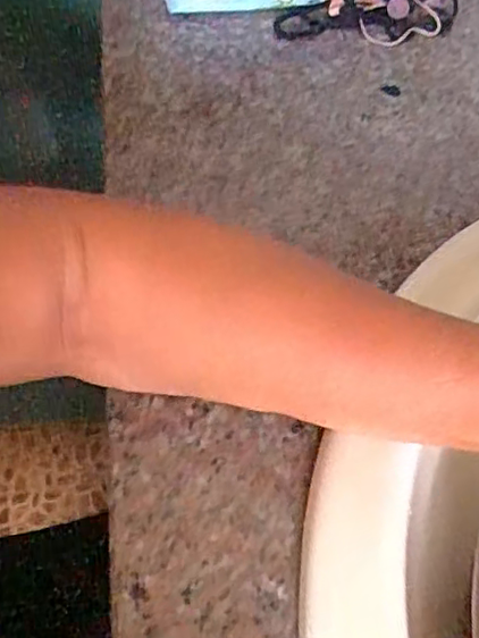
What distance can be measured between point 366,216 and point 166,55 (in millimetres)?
195

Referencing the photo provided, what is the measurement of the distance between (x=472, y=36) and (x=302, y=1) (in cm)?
12.8

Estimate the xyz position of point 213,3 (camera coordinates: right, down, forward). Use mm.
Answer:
(-18, -230, 503)

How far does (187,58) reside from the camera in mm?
480

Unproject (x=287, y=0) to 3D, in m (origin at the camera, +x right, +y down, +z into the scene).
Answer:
(0.036, -0.233, 0.502)

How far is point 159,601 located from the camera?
0.895 feet

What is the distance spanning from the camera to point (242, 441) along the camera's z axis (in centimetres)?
31.1

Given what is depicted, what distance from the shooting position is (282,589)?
0.896 ft

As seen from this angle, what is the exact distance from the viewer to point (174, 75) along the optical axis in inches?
18.32

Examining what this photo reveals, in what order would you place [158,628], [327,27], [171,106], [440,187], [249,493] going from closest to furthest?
[158,628], [249,493], [440,187], [171,106], [327,27]

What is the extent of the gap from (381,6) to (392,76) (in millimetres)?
69

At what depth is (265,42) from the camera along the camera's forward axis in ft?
1.600

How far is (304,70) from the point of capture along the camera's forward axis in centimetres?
46.6

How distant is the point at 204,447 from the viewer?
0.310 m

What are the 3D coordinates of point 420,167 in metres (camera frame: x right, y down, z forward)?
(0.110, -0.092, 0.415)

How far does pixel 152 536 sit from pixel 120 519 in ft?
0.051

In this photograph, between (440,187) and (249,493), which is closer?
(249,493)

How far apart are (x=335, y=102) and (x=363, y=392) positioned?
250 mm

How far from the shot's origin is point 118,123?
43.7 cm

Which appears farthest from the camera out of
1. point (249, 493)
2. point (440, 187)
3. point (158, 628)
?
point (440, 187)

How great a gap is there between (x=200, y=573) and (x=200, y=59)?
1.138 ft

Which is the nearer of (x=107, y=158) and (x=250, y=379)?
(x=250, y=379)

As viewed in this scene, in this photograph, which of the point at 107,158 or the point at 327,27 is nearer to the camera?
the point at 107,158
